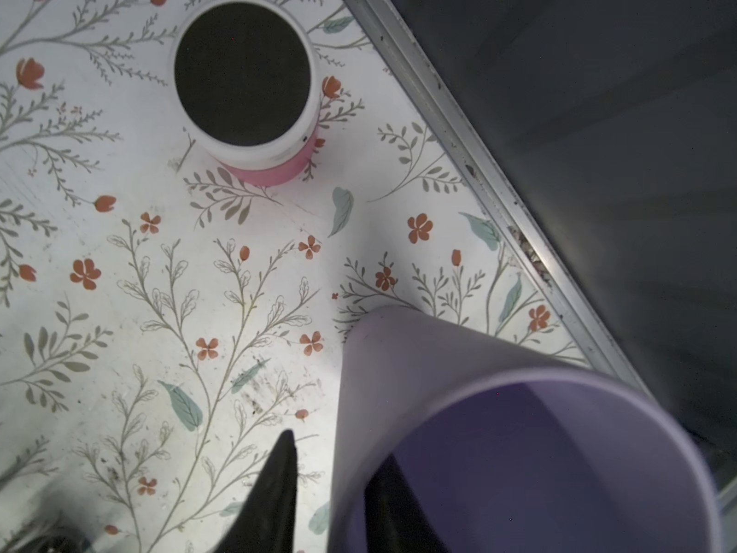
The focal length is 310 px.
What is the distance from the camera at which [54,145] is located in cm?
15.1

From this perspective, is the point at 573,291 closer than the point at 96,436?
No

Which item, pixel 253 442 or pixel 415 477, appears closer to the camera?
pixel 415 477

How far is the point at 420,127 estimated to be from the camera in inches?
7.48

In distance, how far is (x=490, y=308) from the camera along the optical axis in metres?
0.208

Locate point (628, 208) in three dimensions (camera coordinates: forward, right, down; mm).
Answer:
(186, 140, -35)

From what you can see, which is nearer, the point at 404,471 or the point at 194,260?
the point at 404,471

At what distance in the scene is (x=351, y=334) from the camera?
0.611 feet

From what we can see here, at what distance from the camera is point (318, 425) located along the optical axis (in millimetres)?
193

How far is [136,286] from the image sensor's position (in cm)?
16.5

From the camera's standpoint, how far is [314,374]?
19.0cm

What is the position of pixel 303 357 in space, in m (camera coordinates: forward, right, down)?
(0.188, -0.041, 0.046)

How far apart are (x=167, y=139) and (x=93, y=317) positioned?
0.105 metres

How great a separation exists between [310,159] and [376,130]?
43 mm

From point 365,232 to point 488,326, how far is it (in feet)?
0.318

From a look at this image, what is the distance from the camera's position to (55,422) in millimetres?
163

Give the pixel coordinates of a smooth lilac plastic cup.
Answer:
(409, 365)

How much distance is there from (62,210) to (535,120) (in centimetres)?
27.8
